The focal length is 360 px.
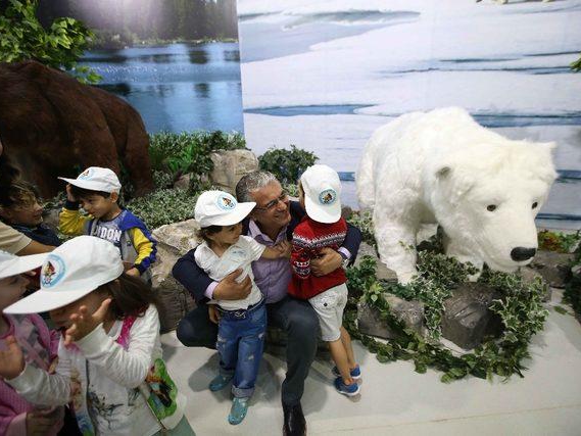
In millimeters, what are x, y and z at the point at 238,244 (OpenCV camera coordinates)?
(-244, 125, 1710)

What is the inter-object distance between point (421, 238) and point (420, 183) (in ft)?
4.15

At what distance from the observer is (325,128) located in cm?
463

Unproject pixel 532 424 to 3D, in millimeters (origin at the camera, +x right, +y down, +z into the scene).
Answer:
(1285, 1094, 1862)

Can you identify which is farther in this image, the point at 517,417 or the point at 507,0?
the point at 507,0

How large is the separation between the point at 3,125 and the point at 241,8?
267 centimetres

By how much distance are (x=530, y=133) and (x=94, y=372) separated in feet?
15.5

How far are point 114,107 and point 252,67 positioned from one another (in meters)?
1.68

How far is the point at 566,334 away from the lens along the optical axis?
8.25 ft

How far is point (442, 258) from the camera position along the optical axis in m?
2.65

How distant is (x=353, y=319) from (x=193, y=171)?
8.55 ft

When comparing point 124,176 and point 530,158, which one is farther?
point 124,176

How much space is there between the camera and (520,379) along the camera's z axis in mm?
2148

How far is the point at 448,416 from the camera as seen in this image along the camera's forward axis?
1927 mm

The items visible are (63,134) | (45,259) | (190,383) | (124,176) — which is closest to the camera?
(45,259)

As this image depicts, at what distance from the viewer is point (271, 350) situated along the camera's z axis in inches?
95.7

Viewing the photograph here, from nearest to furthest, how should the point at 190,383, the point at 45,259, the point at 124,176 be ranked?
the point at 45,259, the point at 190,383, the point at 124,176

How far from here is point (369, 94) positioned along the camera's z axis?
4.37 metres

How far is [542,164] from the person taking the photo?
2007 mm

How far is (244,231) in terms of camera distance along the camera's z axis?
6.27ft

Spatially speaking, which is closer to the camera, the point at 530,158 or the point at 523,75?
the point at 530,158

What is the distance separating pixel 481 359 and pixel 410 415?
61 cm

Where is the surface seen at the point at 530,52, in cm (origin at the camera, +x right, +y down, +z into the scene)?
(259, -178, 378)
